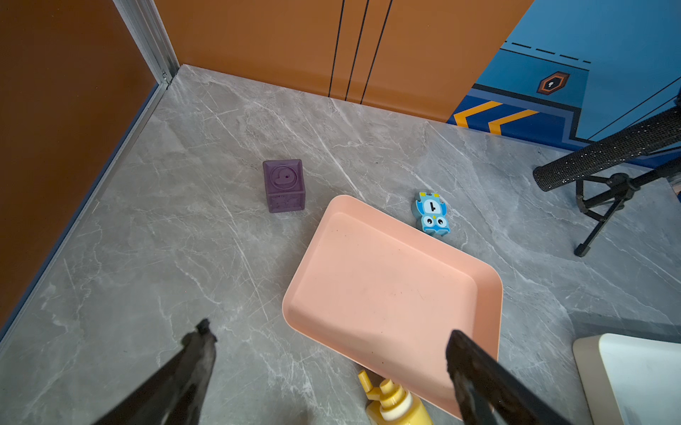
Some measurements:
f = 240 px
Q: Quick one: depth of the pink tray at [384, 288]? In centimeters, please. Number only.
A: 34.6
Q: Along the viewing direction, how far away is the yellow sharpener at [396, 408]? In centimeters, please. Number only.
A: 22.4
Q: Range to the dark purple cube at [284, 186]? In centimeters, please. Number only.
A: 33.4
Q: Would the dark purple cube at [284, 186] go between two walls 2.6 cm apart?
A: No
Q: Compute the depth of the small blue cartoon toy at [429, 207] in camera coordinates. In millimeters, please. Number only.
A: 394
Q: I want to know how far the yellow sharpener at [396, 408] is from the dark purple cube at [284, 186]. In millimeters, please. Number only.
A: 265
